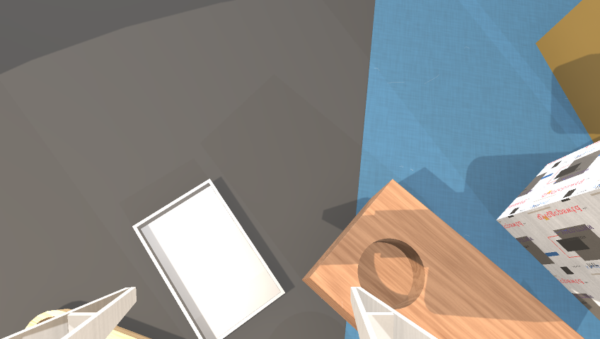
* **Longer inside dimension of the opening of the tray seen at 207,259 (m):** 0.086m
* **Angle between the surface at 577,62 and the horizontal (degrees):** 90°
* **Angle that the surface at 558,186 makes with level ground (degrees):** 90°
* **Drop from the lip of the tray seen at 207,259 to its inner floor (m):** 0.008m
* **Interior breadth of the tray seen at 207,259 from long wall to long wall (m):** 0.053m
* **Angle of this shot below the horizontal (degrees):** 72°
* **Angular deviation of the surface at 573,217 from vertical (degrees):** 0°
